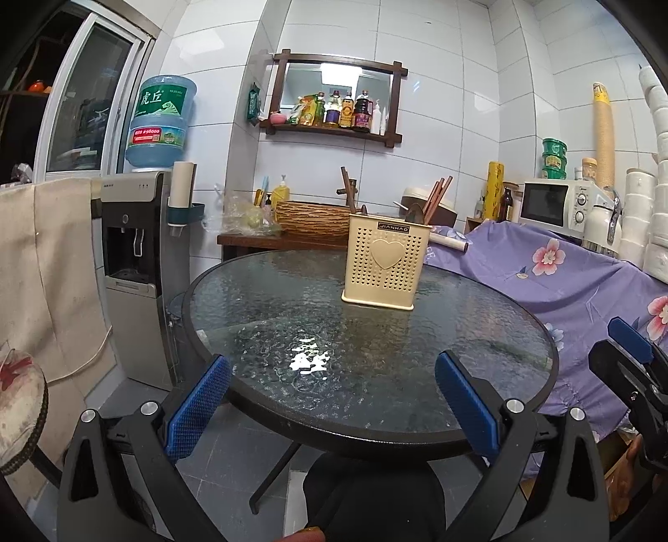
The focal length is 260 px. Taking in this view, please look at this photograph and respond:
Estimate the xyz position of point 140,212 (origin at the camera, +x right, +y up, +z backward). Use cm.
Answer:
(-68.4, 23.9, -69.3)

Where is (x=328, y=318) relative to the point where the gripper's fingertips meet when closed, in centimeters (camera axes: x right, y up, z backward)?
(-0.8, -2.5, -26.8)

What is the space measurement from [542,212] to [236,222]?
54.11 inches

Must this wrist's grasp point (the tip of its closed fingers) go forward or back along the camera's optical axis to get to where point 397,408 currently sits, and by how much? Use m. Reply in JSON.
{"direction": "forward", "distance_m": 0.094}

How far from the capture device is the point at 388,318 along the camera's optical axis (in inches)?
16.43

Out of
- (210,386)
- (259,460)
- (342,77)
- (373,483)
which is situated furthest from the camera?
(342,77)

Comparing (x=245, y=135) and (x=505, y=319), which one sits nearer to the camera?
(x=505, y=319)

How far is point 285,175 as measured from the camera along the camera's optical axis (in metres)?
1.274

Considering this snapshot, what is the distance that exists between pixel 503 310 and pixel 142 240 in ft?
3.744

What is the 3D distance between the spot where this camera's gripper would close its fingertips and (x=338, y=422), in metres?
0.115

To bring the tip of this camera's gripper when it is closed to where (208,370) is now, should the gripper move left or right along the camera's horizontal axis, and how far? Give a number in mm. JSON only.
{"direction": "left", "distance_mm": 51}

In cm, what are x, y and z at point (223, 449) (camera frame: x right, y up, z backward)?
(-40.5, -62.1, -72.7)

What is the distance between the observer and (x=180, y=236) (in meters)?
0.852

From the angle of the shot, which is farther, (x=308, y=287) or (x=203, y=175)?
(x=203, y=175)

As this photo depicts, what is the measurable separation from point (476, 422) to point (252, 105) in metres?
1.286

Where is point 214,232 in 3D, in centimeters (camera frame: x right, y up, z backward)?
(-48.2, 19.5, -94.7)

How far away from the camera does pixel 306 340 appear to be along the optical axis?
12.91 inches

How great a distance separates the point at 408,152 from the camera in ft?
4.232

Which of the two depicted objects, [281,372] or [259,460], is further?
[259,460]

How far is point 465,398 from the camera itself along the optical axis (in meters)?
0.079

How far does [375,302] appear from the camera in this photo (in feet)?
1.499

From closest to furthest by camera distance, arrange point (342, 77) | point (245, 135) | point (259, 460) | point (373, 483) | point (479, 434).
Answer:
point (479, 434)
point (373, 483)
point (259, 460)
point (245, 135)
point (342, 77)

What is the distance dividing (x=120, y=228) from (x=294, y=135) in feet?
3.305

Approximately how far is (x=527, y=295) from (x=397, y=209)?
0.887 meters

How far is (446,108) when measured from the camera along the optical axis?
3.902ft

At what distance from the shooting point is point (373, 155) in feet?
4.257

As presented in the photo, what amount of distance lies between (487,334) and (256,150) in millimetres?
1380
